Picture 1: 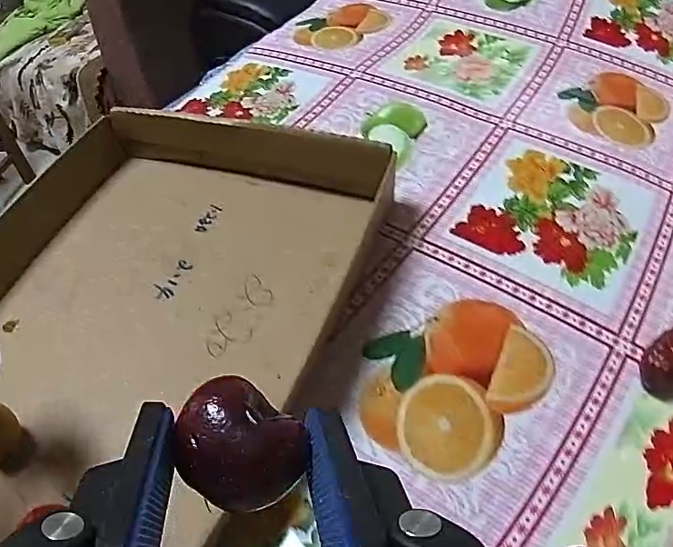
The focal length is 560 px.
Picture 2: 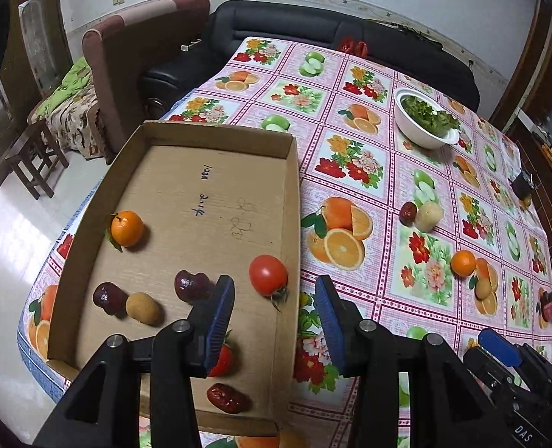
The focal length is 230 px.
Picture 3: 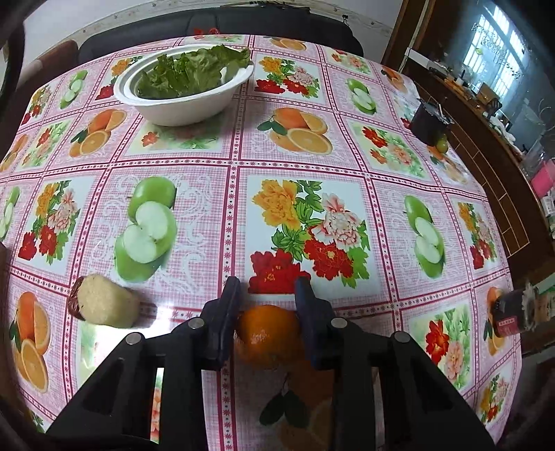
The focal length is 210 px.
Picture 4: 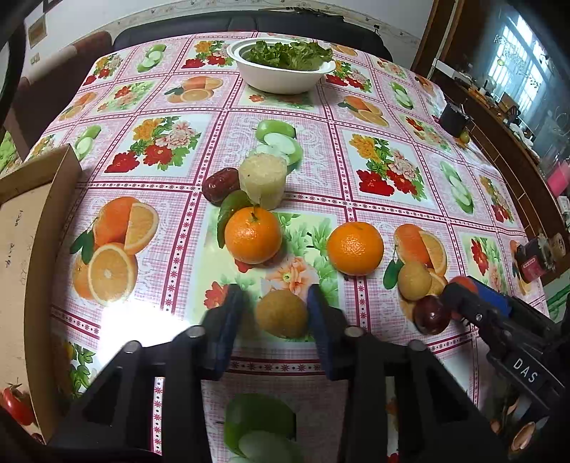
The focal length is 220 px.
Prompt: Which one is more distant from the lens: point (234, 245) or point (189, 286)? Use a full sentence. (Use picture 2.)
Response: Of point (234, 245) and point (189, 286), the one farther from the camera is point (234, 245).

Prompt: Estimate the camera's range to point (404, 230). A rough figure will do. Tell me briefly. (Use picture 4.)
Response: Measured from the camera, point (404, 230) is 17 cm away.

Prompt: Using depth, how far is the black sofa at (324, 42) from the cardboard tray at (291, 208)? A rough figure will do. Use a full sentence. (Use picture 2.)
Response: Taking depth into account, the black sofa at (324, 42) and the cardboard tray at (291, 208) are 138 cm apart.

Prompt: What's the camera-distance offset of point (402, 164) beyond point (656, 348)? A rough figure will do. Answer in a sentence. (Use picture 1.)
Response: The depth of point (402, 164) minus the depth of point (656, 348) comes out to 12 cm.

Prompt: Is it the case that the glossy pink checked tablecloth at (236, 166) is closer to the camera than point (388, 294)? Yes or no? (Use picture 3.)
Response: No

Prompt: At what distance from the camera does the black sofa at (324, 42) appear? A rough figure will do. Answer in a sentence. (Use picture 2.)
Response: The distance between the camera and the black sofa at (324, 42) comes out to 106 cm.

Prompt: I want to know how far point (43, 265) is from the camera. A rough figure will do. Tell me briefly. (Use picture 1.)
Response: The camera sees point (43, 265) at a depth of 31 cm.

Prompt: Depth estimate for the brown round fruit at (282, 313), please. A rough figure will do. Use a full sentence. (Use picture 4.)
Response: The distance between the lens and the brown round fruit at (282, 313) is 11 cm.

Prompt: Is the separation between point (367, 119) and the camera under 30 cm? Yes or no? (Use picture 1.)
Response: No

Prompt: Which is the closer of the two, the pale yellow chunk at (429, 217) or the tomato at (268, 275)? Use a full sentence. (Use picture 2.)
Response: Comparing how far the pale yellow chunk at (429, 217) and the tomato at (268, 275) are from the camera, the nearer is the tomato.

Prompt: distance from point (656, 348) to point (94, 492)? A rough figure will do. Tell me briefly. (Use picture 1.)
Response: The 3D distance between point (656, 348) and point (94, 492) comes to 23 cm.

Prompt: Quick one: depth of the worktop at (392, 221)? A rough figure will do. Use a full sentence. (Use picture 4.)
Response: By my estimate, the worktop at (392, 221) is 17 cm from the camera.

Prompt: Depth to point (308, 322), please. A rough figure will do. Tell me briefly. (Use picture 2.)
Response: Looking through the camera, point (308, 322) is about 20 cm away.

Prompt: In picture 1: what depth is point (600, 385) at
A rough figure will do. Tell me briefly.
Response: Point (600, 385) sits 23 cm from the camera.

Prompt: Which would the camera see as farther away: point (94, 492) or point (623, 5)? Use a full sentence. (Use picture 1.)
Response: Between point (623, 5) and point (94, 492), the one that lies farther from the camera is point (623, 5).

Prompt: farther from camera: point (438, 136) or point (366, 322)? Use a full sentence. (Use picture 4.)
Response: Depth comparison of point (438, 136) and point (366, 322): the farther is point (438, 136).

